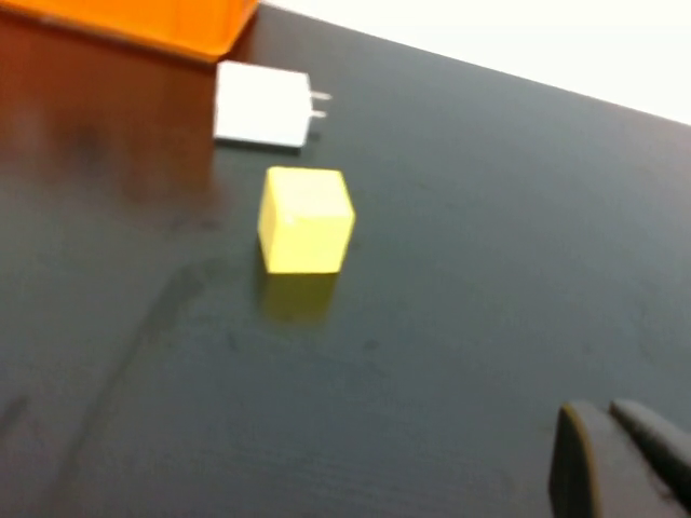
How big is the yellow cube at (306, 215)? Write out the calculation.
True span ~ 5.1 cm
Endpoints: (306, 167), (306, 274)
Apparent span = 274 - 167 = 107 px
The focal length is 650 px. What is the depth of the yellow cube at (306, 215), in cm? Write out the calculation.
Depth = focal length * true span / apparent span = 650 * 5.1 / 107 = 31.0 cm
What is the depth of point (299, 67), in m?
0.466
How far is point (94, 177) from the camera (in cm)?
32.7
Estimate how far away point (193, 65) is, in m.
0.430
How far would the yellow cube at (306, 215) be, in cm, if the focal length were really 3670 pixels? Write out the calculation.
Depth = focal length * true span / apparent span = 3670 * 5.1 / 107 = 174.9 cm
